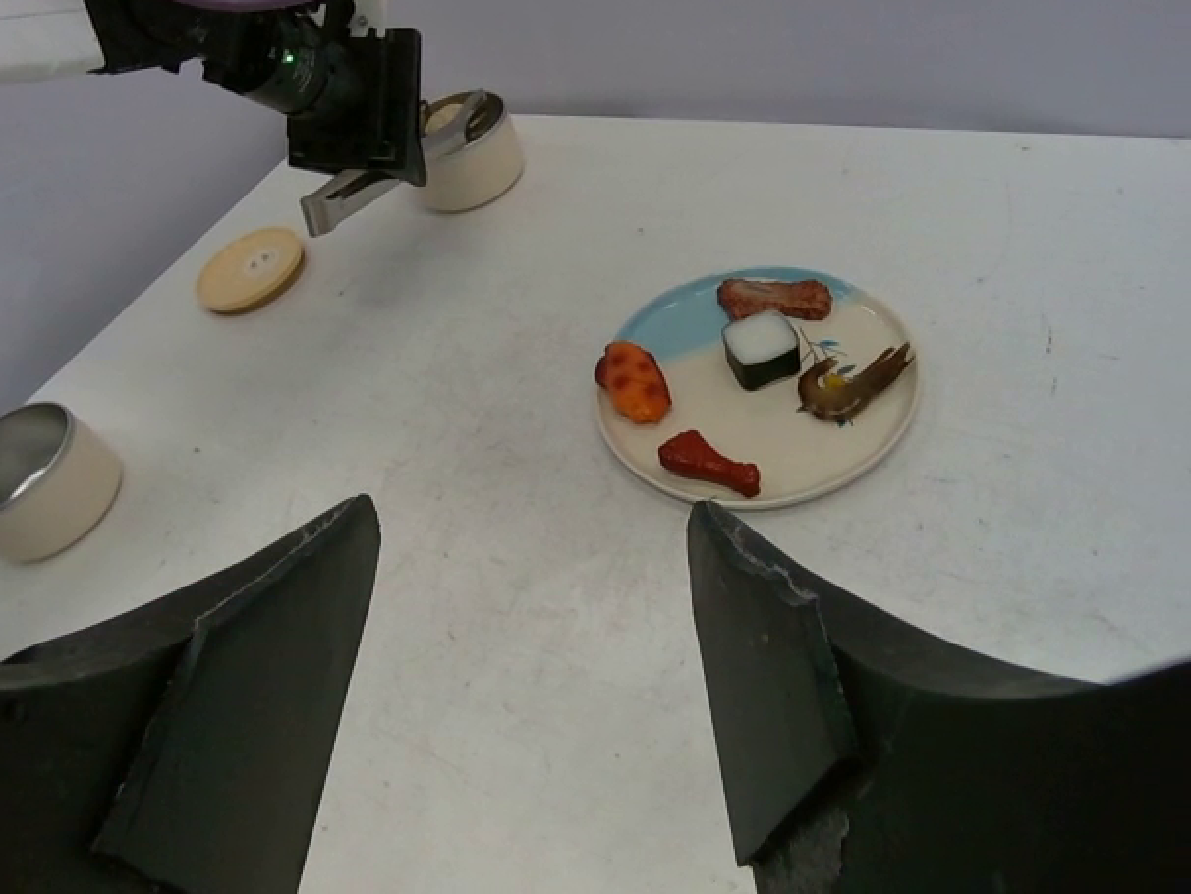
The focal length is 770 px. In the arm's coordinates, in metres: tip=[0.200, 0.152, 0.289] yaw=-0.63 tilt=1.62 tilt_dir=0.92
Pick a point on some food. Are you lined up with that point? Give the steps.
Food: pixel (686, 456)
Going straight down, the gripper lands at: (711, 865)
Gap right in the picture ≈ 0.015 m, ignoring height (the point only appears left of the landing spot because of the viewpoint)
Gap up in the picture ≈ 0.212 m
Picture right, in the arm's axes = (cos(yaw), sin(yaw)) = (cos(-0.63), sin(-0.63)) = (0.808, -0.589)
Picture up, in the arm's axes = (-sin(yaw), cos(yaw)) = (0.589, 0.808)
Move = gap right × picture right + gap up × picture up = 0.015 × (0.808, -0.589) + 0.212 × (0.589, 0.808) = (0.137, 0.162) m
Goal = tip + move = (0.200, 0.152) + (0.137, 0.162) = (0.337, 0.314) m
Distance to move = √(0.137² + 0.162²) = 0.212 m
Lined up (within 0.02 m)? 0.212 ≥ 0.02, so no
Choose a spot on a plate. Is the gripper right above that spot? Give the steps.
Plate: pixel (804, 456)
Going straight down, the gripper lands at: (711, 865)
Gap right in the picture ≈ 0.083 m
Gap up in the picture ≈ 0.213 m
Picture right, in the arm's axes = (cos(yaw), sin(yaw)) = (cos(-0.63), sin(-0.63)) = (0.808, -0.589)
Picture up, in the arm's axes = (-sin(yaw), cos(yaw)) = (0.589, 0.808)
Move = gap right × picture right + gap up × picture up = 0.083 × (0.808, -0.589) + 0.213 × (0.589, 0.808) = (0.193, 0.123) m
Goal = tip + move = (0.200, 0.152) + (0.193, 0.123) = (0.393, 0.275) m
Distance to move = √(0.193² + 0.123²) = 0.229 m
Lined up (within 0.02 m)? 0.229 ≥ 0.02, so no
